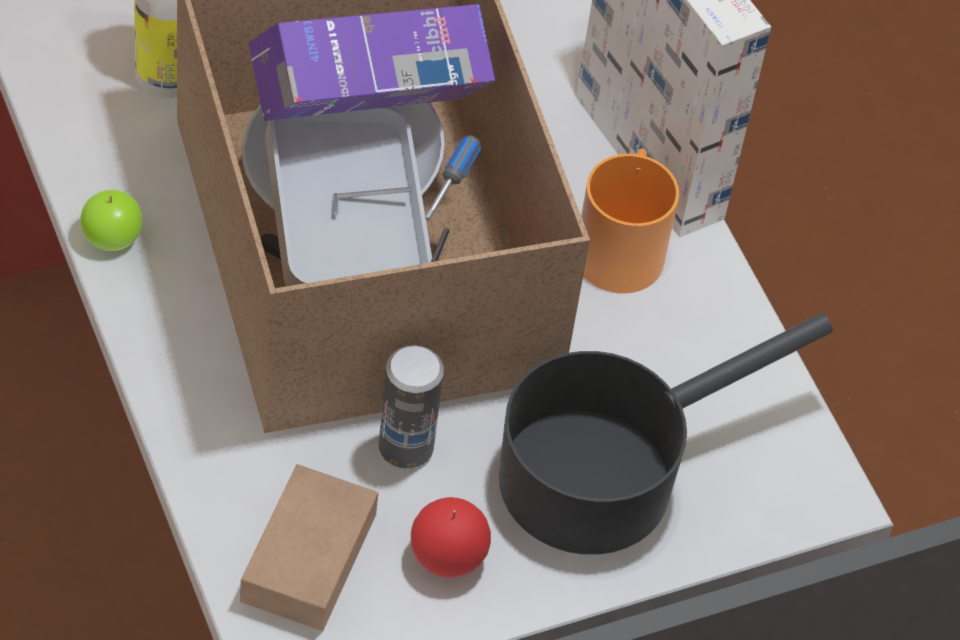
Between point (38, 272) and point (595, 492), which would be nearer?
point (595, 492)

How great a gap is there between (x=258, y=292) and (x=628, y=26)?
495 mm

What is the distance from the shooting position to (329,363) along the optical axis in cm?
268.4

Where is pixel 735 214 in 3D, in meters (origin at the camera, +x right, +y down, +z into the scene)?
(0.334, -0.138, 3.772)

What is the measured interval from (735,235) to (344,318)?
1.212m

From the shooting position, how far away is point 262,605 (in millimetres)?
2624

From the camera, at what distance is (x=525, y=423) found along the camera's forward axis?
2.765m

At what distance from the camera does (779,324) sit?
2.879 meters

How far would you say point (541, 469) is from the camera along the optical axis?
274.5 centimetres

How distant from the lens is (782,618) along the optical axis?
7.985 ft

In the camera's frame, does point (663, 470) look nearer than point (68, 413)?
Yes

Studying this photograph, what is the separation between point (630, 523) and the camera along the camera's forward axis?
266.6cm

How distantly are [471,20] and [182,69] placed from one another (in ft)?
1.016

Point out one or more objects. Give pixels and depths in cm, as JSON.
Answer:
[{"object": "box", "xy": [309, 547], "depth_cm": 262.8}]

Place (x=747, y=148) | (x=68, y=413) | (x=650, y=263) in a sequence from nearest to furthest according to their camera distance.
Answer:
(x=650, y=263) < (x=68, y=413) < (x=747, y=148)

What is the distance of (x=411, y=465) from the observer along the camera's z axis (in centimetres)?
272.8

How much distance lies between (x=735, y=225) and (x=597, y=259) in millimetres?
932

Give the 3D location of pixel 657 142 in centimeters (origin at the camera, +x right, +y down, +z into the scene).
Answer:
(17.9, -17.9, 290.0)
